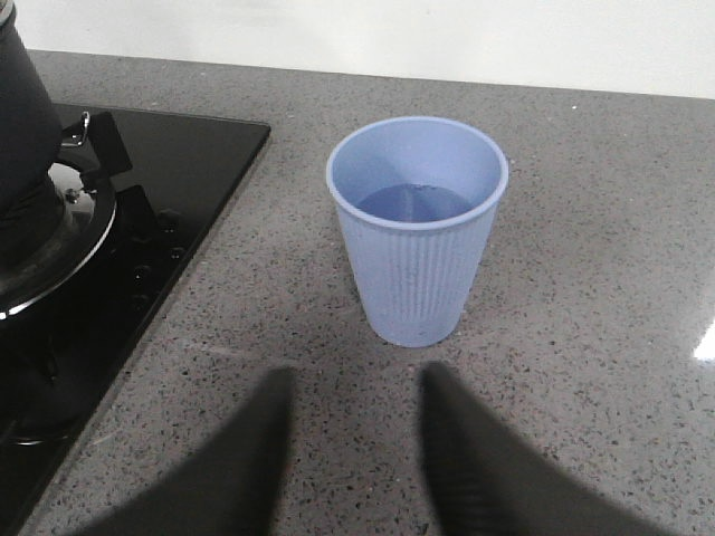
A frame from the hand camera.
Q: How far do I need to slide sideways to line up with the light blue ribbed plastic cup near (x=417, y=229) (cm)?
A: 2.3 right
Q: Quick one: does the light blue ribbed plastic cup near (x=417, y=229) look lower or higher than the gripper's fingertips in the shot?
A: higher
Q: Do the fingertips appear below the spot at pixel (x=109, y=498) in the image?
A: no
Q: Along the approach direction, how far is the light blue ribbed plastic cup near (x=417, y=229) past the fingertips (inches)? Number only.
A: 4.3
